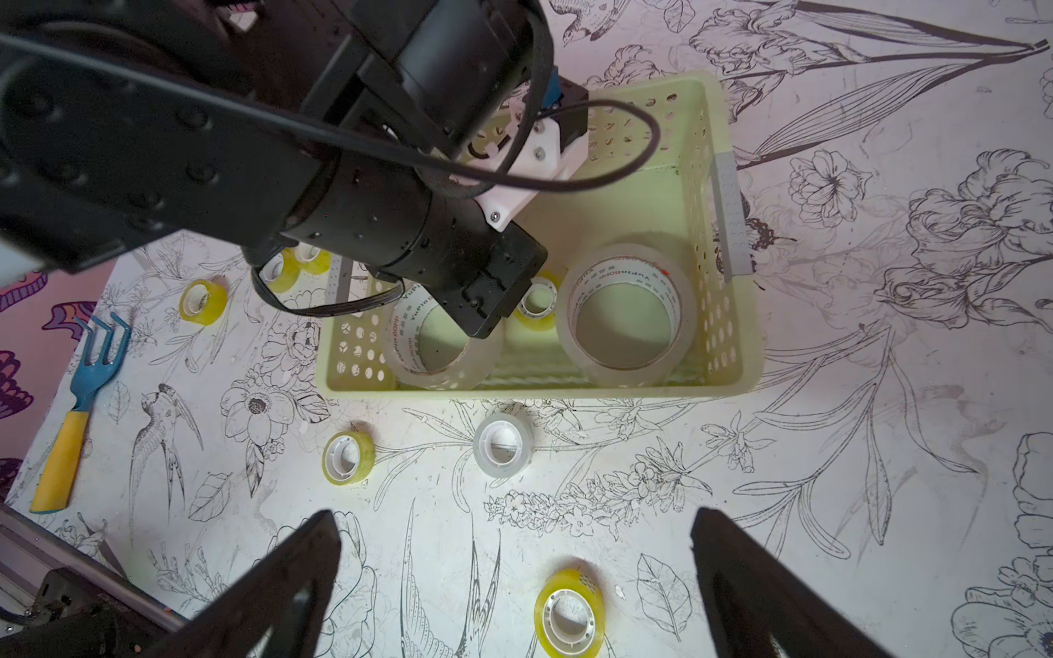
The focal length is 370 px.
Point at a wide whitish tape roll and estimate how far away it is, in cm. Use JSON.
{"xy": [620, 264], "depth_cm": 28.5}
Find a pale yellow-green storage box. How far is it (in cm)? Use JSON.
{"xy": [663, 209], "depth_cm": 32.6}
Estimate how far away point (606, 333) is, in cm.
31.1
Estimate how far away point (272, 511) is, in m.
0.352
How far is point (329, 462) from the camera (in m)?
0.332
